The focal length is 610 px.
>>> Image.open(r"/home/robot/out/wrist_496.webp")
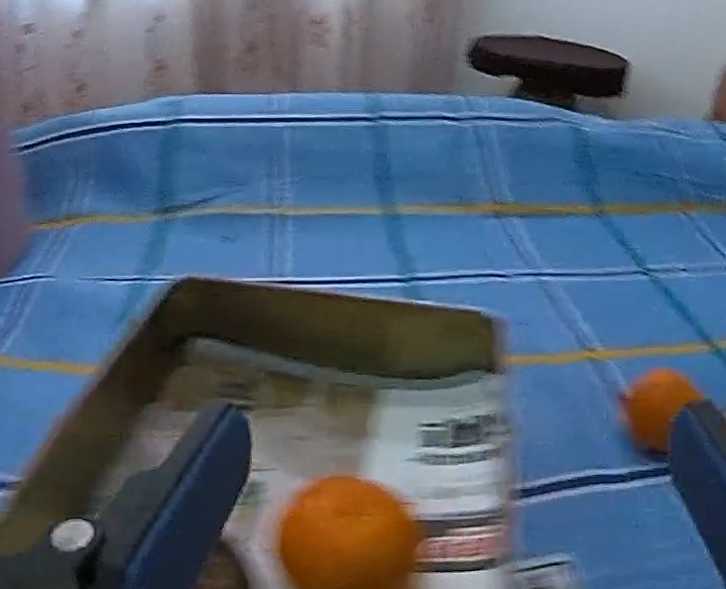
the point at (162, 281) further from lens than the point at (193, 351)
Yes
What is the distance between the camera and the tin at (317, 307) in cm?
25.9 centimeters
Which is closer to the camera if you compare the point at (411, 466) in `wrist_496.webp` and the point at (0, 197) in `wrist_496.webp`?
The point at (411, 466) in `wrist_496.webp`
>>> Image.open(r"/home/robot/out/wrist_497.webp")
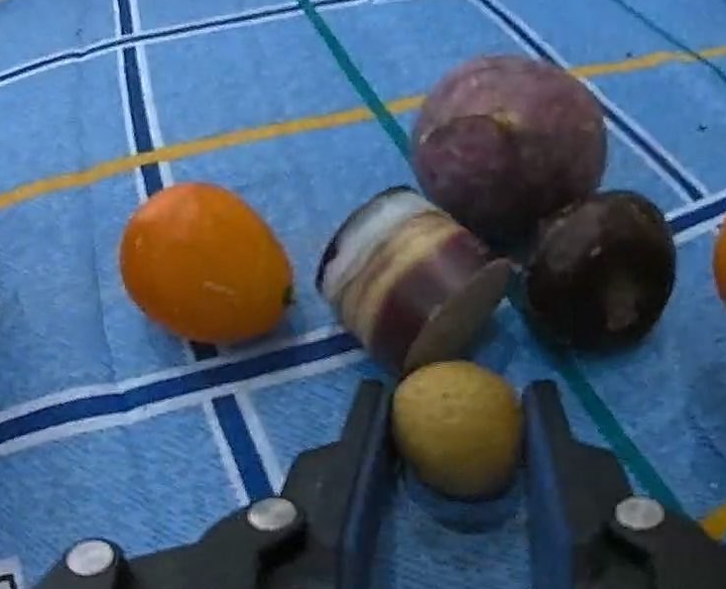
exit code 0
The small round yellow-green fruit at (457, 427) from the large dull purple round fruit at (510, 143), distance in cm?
6.3 centimeters
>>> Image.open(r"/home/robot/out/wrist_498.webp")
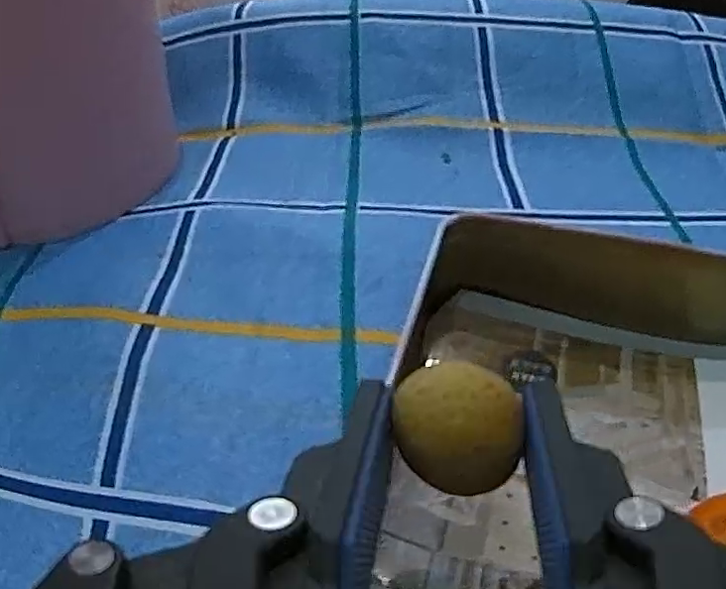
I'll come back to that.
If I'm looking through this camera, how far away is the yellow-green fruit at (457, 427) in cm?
10.7 centimeters
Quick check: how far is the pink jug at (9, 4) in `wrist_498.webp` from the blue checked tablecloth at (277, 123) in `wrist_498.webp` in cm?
17.3 centimeters
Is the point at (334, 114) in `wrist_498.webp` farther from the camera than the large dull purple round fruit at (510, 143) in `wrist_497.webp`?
Yes
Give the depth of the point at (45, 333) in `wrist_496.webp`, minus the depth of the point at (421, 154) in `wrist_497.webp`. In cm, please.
14.9 centimeters
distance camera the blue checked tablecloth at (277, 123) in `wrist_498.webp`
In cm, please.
34.0 centimeters
